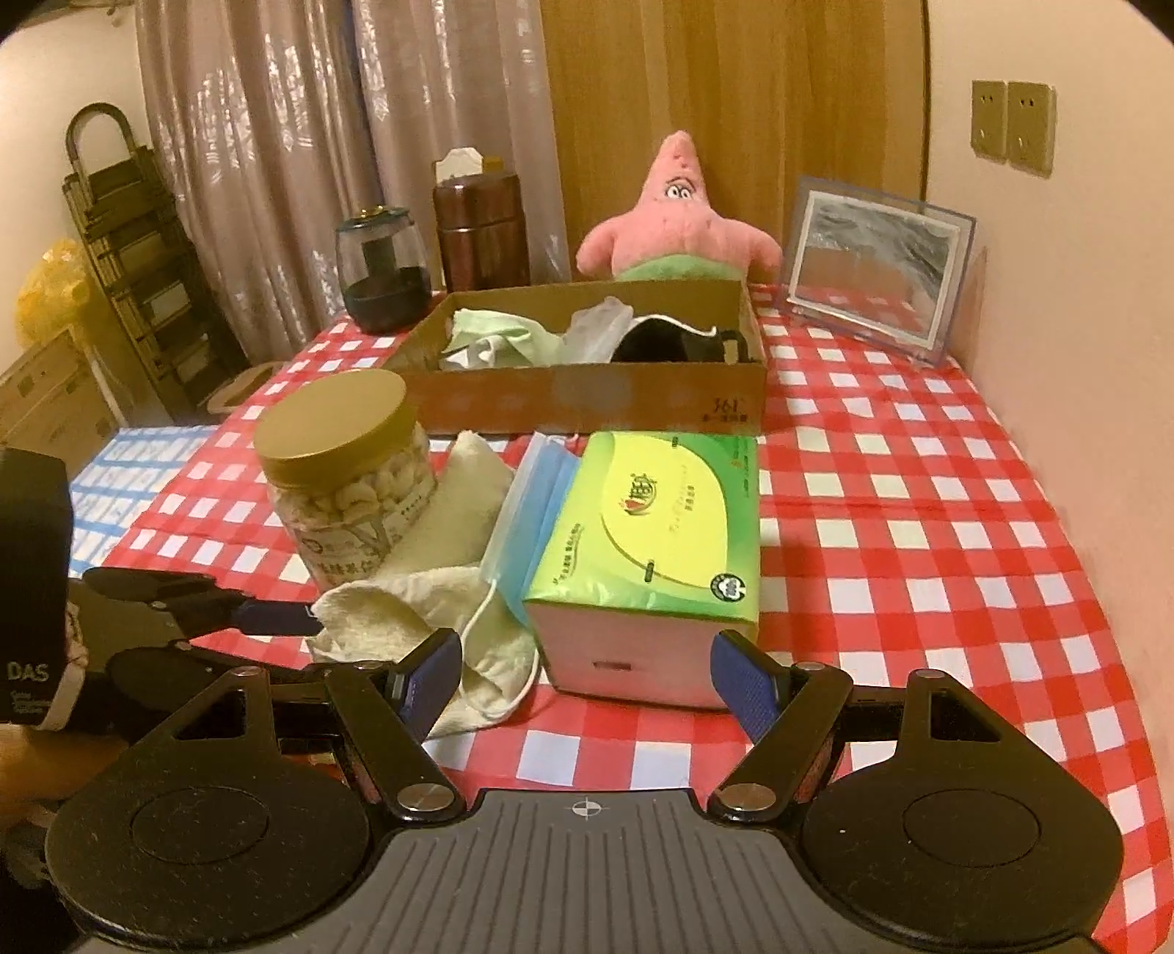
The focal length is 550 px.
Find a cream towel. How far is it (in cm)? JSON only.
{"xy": [430, 584], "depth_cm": 25.2}
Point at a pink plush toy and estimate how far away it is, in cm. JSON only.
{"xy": [674, 236], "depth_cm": 53.6}
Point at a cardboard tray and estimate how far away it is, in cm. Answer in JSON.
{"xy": [569, 398], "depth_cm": 42.9}
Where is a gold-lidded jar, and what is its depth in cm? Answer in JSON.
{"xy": [340, 448], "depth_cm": 24.0}
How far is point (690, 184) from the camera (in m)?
0.573
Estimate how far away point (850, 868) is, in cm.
4.2
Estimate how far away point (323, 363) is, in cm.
63.0
